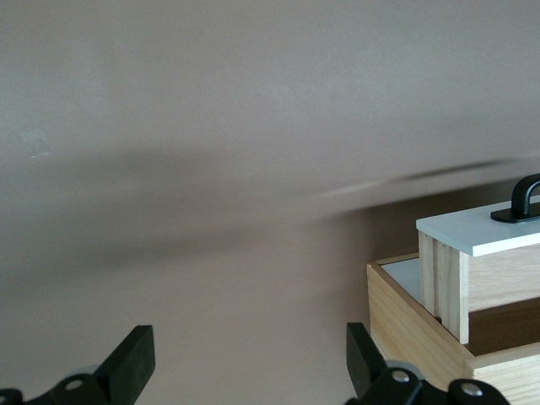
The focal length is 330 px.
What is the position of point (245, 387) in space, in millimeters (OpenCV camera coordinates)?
(-40, 269, 482)

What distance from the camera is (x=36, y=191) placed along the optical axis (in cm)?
37.0

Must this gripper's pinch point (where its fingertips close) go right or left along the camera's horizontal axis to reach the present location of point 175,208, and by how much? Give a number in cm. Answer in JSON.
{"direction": "left", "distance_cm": 10.9}

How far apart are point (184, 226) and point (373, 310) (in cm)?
28.4

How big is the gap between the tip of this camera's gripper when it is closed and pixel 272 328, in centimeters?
31.8

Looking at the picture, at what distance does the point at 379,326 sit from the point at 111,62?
1.518 feet

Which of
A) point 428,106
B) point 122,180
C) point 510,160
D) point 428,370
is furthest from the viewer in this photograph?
point 510,160

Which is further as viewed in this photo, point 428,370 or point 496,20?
point 496,20

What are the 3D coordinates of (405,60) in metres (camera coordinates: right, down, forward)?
(0.161, -0.177, 0.393)

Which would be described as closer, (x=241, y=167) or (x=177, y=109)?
(x=177, y=109)

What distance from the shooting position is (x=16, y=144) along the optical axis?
0.355 m

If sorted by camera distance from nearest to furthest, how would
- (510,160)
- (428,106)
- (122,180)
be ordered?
1. (122,180)
2. (428,106)
3. (510,160)

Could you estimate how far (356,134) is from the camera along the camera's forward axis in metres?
0.408

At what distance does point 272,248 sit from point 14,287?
1.046 ft

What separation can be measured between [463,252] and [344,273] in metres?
0.207

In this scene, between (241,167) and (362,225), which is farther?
(362,225)

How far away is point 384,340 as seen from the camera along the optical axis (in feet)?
1.433

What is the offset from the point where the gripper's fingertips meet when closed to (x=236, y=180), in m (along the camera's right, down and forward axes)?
(-0.034, -0.094, 0.236)

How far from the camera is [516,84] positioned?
422 mm

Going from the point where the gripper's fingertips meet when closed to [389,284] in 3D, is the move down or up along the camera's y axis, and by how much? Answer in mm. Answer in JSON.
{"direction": "down", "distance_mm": 34}

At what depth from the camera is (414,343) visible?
35.4 centimetres

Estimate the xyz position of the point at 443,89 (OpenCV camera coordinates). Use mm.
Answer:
(215, -148, 409)

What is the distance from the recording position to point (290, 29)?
0.366 m

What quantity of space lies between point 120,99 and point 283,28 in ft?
0.649

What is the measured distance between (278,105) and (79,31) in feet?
0.726

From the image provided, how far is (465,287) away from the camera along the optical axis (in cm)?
28.9

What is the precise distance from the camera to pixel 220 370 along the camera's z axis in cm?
46.7
